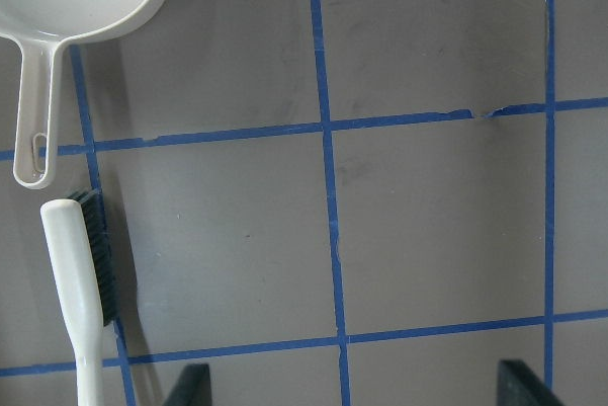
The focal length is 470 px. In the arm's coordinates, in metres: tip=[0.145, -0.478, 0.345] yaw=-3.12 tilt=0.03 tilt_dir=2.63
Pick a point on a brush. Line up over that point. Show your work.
Brush: pixel (73, 222)
Spot straight below the gripper: (319, 221)
Gap right in the image ~ -0.232 m
Gap up in the image ~ 0.012 m
Image right, in the arm's axes = (cos(yaw), sin(yaw)) = (cos(-3.12), sin(-3.12)) = (-1.000, -0.022)
Image up, in the arm's axes = (-sin(yaw), cos(yaw)) = (0.022, -1.000)
Move = gap right * image right + gap up * image up = -0.232 * (-1.000, -0.022) + 0.012 * (0.022, -1.000) = (0.232, -0.007) m
New position = tip + move = (0.145, -0.478) + (0.232, -0.007) = (0.377, -0.485) m
Length of the move = sqrt(0.232**2 + (-0.007)**2) = 0.232 m
Lined up before moving (within 0.02 m)? 0.232 >= 0.02, so no
